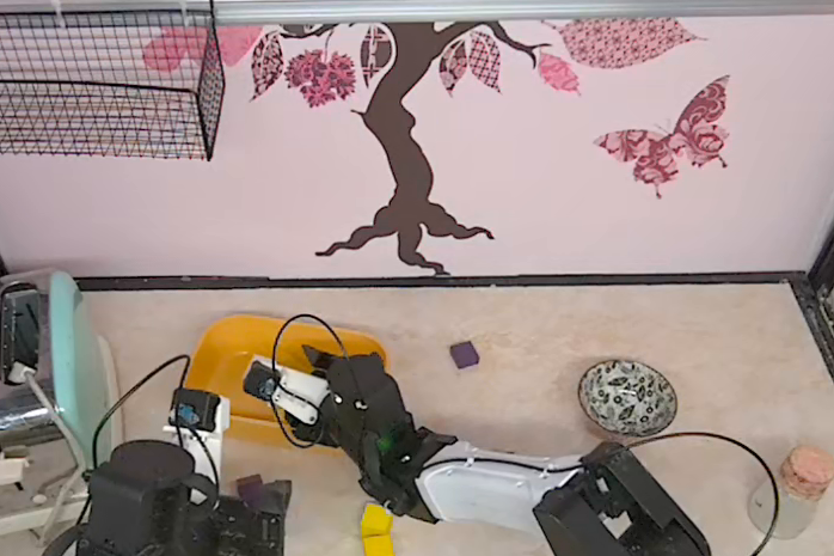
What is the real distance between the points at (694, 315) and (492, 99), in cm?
41.4
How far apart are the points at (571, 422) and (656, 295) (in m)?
0.271
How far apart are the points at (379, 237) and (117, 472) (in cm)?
73.2
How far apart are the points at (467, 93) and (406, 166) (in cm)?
13.2
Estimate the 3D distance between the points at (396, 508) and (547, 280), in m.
0.564
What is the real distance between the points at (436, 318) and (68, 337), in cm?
50.0
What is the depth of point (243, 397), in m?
0.892
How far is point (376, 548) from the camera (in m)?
0.947
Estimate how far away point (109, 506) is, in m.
0.561
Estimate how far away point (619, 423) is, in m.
1.072
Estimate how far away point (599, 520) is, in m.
0.686
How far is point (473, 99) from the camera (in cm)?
107.2
